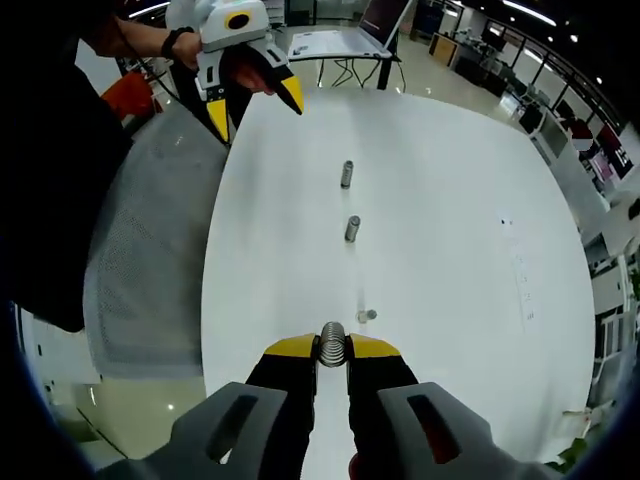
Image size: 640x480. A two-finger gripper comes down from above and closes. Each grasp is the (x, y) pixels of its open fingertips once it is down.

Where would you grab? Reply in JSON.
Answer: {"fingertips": [[338, 232], [363, 230]]}

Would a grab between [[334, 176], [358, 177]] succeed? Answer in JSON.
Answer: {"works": true}

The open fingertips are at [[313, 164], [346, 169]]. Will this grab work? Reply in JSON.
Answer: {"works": false, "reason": "finger_hits_object"}

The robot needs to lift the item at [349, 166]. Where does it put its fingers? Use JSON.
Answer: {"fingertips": [[330, 173], [363, 180]]}

